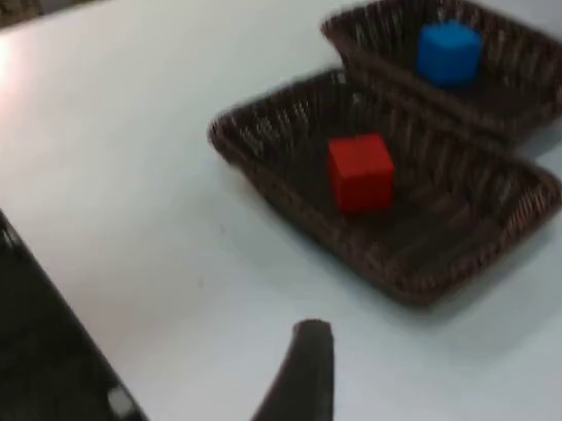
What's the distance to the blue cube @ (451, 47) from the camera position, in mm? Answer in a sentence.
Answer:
From the lens, the blue cube @ (451, 47) is about 685 mm away.
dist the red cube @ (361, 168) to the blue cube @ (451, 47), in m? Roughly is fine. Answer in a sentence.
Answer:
A straight line from the red cube @ (361, 168) to the blue cube @ (451, 47) would be 0.23 m long.
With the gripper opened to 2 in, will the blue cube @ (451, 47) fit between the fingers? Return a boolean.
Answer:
false
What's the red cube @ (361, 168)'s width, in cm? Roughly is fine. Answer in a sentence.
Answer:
The physical width of the red cube @ (361, 168) comes out to 6 cm.
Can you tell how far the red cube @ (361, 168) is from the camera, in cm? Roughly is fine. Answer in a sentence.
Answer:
The range from the camera to the red cube @ (361, 168) is 54 cm.
